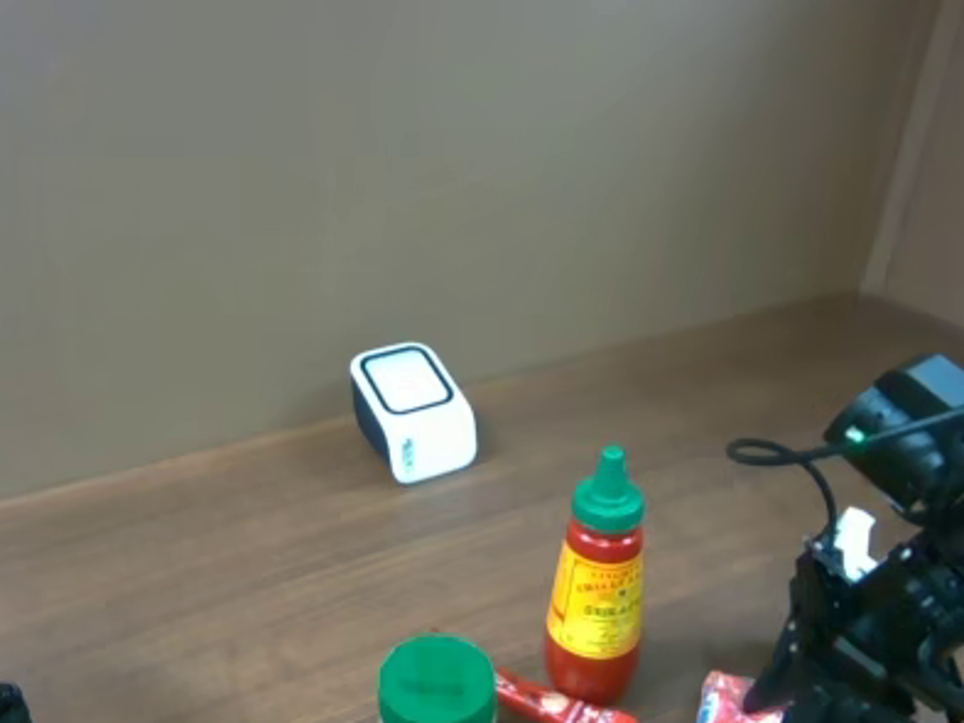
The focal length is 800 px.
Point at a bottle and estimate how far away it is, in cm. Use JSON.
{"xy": [597, 599], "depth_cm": 47.2}
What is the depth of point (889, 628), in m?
0.413
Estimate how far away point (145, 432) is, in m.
0.768
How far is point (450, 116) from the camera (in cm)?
75.0
